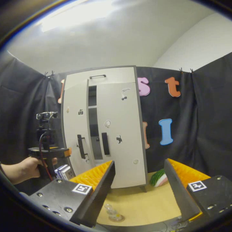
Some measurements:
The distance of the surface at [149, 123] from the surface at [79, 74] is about 820 millimeters.
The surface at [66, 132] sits 624 millimeters from the camera.
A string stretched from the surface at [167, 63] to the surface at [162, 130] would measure 1729 millimeters.
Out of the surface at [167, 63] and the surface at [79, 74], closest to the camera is the surface at [79, 74].
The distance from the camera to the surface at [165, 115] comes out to 995 millimeters.
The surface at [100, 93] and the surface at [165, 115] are 725 millimeters apart.
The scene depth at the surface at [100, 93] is 659 millimeters.
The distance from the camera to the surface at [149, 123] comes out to 995 millimeters.
